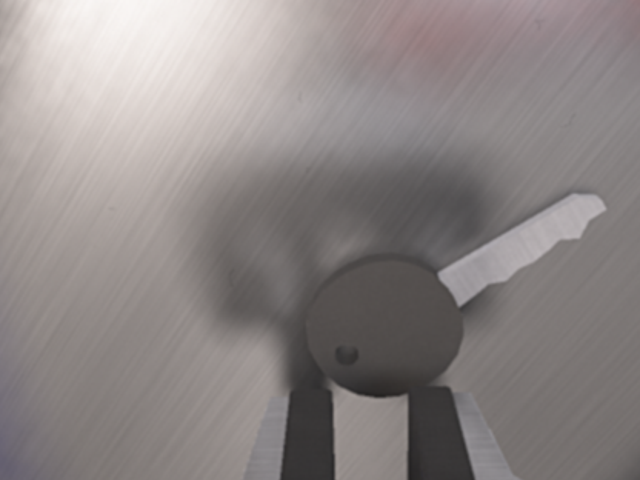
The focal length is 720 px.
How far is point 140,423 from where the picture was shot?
12.6cm

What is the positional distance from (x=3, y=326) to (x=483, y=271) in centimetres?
7.7

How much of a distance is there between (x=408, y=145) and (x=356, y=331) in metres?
0.031

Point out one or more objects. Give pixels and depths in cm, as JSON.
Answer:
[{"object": "key", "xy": [420, 303], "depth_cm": 11.3}, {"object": "tray", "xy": [322, 114], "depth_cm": 10.4}]

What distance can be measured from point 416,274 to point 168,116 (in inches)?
1.73

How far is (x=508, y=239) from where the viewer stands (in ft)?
0.358

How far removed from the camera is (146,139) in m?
0.106

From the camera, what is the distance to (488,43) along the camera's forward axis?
10.0 cm

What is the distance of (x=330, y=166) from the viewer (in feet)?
0.352

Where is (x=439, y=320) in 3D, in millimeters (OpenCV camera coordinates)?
(19, 13, 114)

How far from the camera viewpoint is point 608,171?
4.23 inches

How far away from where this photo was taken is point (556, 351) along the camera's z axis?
0.394 feet

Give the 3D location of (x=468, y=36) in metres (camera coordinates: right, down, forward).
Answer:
(0.021, -0.029, 0.100)

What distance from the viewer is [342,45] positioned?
10.0 centimetres
